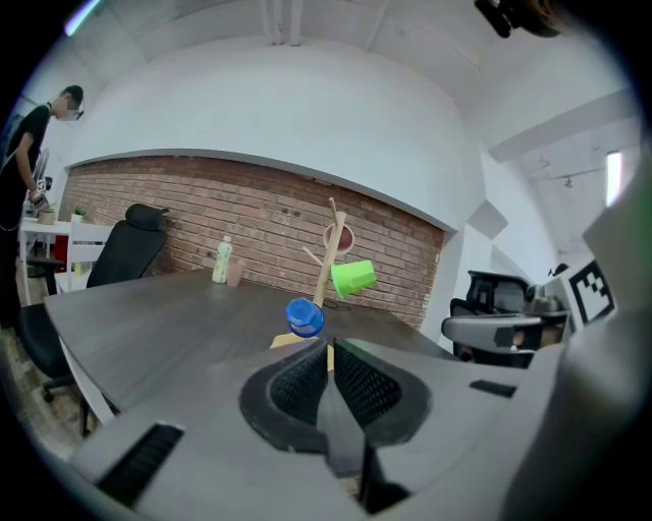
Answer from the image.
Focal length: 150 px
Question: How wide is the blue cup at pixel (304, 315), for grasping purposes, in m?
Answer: about 0.070 m

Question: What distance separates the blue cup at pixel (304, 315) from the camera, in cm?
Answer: about 24.2 cm

